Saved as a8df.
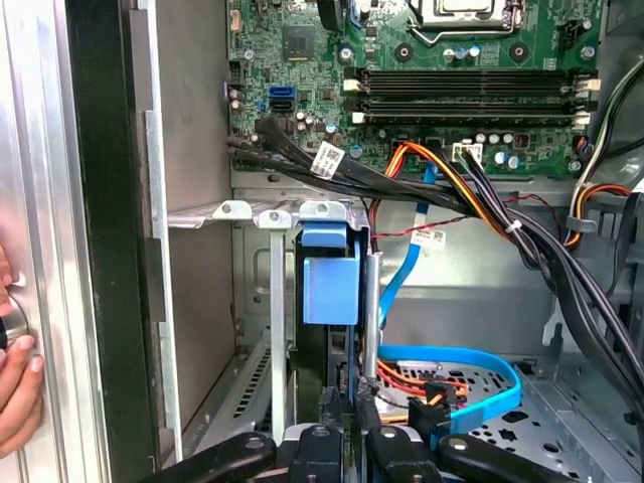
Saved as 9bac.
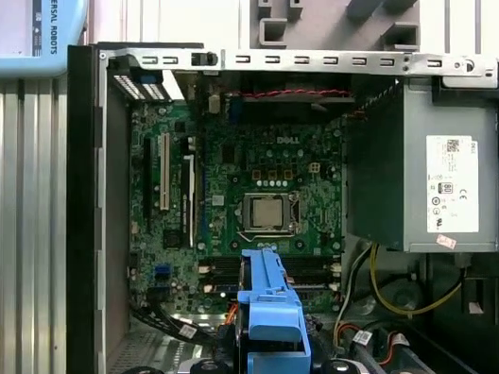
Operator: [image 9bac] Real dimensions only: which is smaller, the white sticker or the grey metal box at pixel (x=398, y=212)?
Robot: the white sticker
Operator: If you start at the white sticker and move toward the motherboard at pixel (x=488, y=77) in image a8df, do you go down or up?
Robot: up
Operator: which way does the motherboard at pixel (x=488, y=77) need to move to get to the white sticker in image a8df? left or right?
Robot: left
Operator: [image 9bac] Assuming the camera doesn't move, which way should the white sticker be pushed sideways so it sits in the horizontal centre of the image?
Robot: left
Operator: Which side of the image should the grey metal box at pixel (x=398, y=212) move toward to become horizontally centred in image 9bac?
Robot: left
